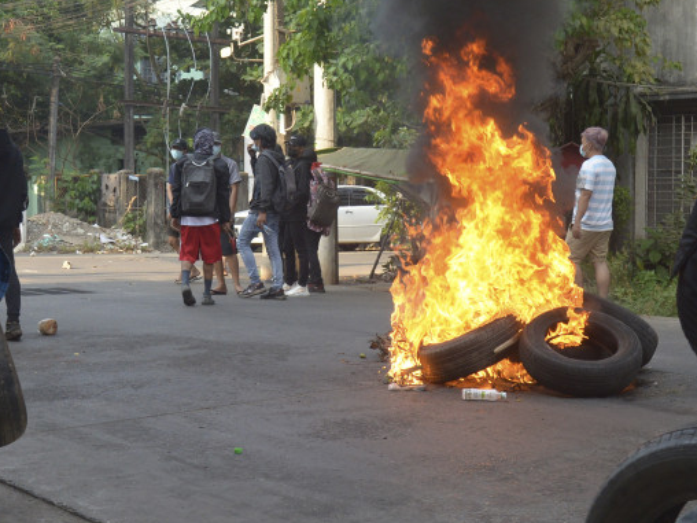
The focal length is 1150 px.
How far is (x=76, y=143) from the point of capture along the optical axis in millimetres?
39812

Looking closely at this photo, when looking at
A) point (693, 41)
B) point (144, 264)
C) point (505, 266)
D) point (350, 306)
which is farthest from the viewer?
point (144, 264)

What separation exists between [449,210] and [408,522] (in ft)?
13.7

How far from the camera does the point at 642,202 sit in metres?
16.5

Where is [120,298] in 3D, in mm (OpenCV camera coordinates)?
(-2668, 431, 13711)

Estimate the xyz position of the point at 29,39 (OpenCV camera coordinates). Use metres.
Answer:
(-9.64, -6.75, 35.43)

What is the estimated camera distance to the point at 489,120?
28.0ft

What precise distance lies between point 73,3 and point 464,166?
1257 inches

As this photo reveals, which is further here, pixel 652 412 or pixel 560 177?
pixel 560 177

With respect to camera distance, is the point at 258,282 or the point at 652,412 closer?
the point at 652,412

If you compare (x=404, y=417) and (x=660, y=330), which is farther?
(x=660, y=330)

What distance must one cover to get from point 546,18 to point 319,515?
6.90 meters

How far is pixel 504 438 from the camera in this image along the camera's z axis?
580 cm

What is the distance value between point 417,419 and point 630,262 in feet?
31.4

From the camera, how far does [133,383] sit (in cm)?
749

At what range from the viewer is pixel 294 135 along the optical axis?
47.2 feet

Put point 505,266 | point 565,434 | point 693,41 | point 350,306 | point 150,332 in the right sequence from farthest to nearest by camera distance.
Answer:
point 693,41 > point 350,306 > point 150,332 > point 505,266 > point 565,434

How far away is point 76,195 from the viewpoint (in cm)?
3418

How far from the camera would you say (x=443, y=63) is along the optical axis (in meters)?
8.98

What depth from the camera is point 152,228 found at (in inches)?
1118

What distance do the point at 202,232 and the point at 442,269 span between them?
17.1ft

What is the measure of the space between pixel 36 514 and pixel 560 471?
7.23ft

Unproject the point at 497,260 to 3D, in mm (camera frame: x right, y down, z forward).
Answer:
(1032, -10, 7929)
